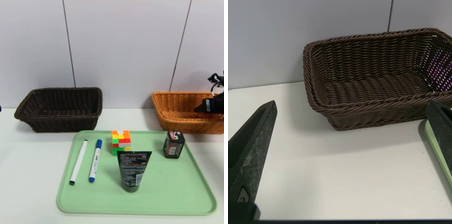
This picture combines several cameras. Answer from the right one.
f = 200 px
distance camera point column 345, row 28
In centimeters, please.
I'd say 40.9 cm.

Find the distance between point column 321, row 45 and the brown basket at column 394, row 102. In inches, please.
About 8.0 in apart.

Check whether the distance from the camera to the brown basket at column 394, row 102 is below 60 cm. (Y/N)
Y

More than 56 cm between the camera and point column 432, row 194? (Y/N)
N

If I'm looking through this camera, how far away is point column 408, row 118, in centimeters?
About 38.6 cm from the camera.

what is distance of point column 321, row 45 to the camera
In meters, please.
0.409 m or so.

